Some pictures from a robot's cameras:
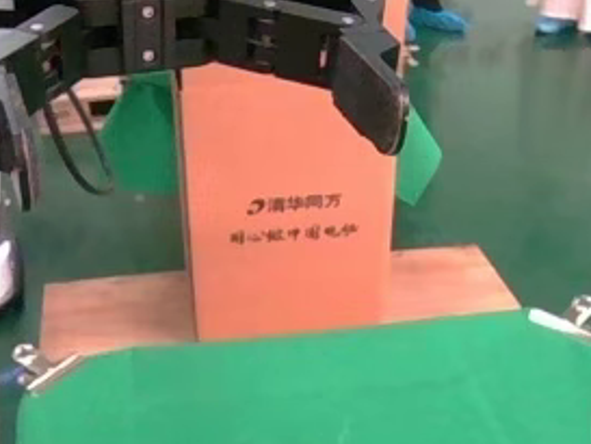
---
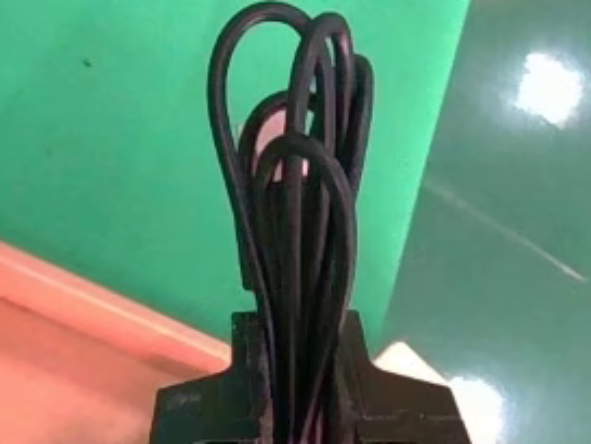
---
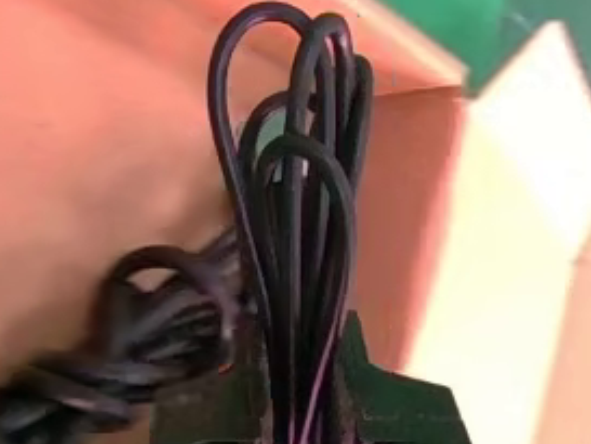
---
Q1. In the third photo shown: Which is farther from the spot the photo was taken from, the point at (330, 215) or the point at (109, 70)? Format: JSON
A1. {"answer": "point at (109, 70)"}

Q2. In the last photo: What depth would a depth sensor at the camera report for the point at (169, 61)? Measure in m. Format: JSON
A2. {"answer_m": 0.29}

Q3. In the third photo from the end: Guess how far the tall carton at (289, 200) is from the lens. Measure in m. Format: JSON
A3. {"answer_m": 2.03}

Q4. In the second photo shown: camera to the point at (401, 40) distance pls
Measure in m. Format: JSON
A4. {"answer_m": 0.55}

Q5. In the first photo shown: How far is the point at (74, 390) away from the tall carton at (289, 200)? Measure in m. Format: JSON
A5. {"answer_m": 1.12}

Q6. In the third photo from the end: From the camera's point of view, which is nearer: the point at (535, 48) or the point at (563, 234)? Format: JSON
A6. {"answer": "point at (563, 234)"}

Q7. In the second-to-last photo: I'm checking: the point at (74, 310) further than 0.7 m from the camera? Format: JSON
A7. {"answer": false}

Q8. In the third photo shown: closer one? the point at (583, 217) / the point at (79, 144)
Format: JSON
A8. {"answer": "point at (79, 144)"}

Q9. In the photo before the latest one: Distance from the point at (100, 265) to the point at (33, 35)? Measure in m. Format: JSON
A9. {"answer_m": 0.10}

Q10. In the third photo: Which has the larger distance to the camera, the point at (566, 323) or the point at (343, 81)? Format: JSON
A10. {"answer": "point at (566, 323)"}

